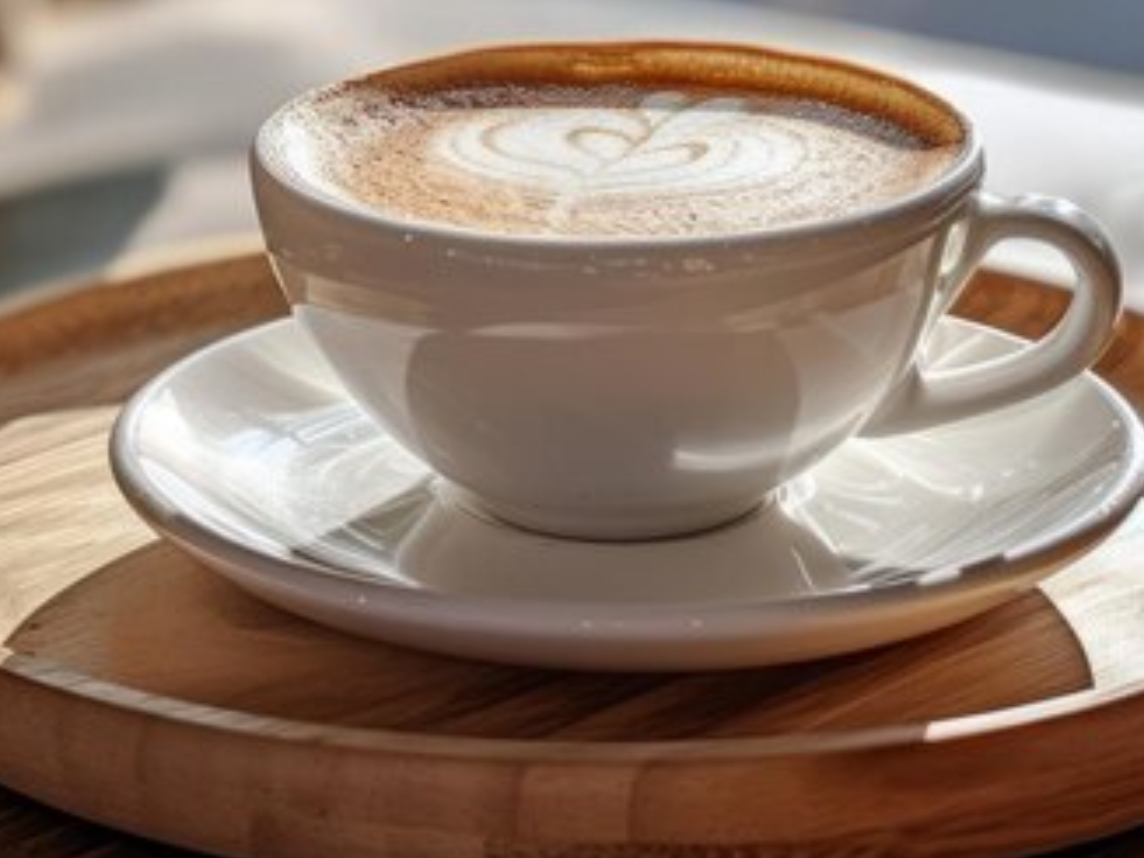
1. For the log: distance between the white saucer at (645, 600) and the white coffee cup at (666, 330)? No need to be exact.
4 centimeters.
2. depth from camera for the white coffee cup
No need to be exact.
67 centimeters.
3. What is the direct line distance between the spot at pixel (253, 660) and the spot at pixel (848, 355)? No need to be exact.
10 centimeters.
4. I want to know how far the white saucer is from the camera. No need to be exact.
68 centimeters.
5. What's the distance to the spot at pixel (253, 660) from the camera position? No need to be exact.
69 centimeters.
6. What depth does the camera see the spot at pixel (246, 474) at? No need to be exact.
72 centimeters.
